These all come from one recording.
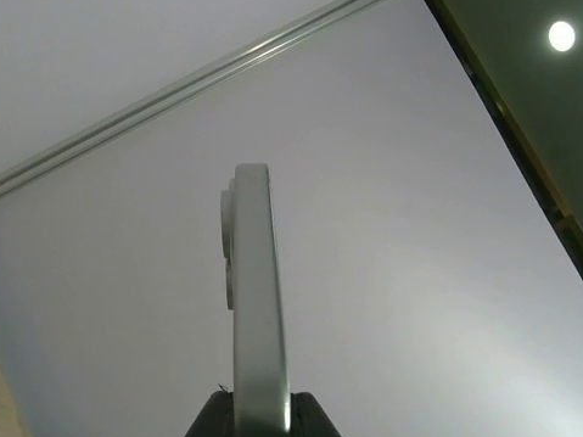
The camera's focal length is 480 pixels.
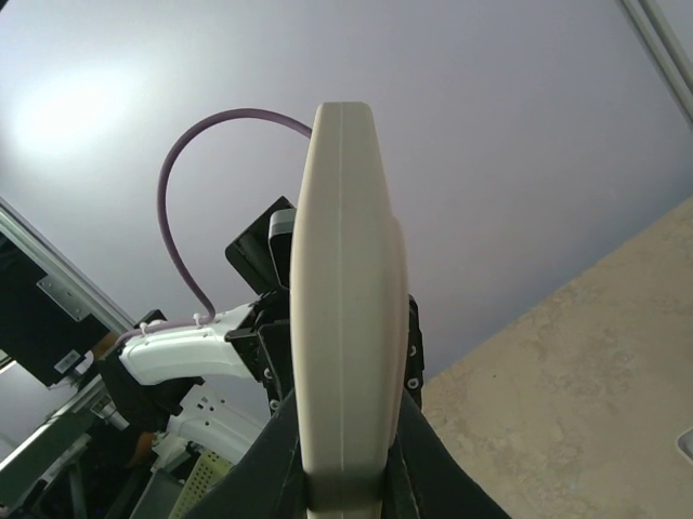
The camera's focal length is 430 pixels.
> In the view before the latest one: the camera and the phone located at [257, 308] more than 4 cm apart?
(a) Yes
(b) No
a
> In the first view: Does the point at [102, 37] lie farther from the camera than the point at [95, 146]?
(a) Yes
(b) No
b
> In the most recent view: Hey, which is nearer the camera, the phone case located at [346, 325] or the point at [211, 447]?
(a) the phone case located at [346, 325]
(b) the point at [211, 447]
a
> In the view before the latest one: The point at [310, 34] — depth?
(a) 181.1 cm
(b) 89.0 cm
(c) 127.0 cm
b
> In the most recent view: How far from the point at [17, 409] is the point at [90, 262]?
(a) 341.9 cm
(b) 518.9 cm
a
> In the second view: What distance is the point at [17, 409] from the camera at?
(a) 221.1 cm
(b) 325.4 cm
b
